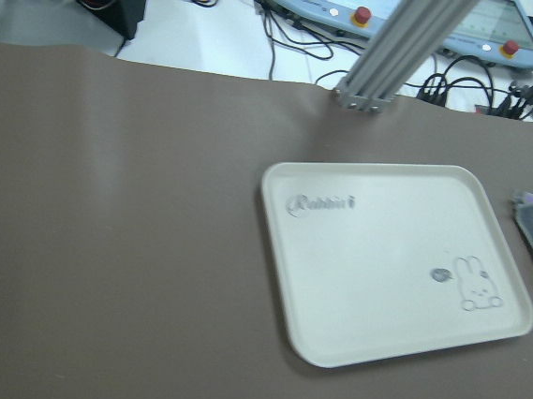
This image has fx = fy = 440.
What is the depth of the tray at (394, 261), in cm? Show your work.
Real size: about 22.1 cm
Opposite edges: (382, 164), (414, 352)
Size in the image = sqrt((414 - 382)^2 + (352 - 164)^2) = 191 px
Distance from the camera = focal length * real size / size in the image = 440 * 22.1 / 191 = 50.9 cm
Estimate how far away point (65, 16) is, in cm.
62.7
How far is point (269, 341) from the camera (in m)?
0.398
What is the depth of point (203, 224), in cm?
42.9
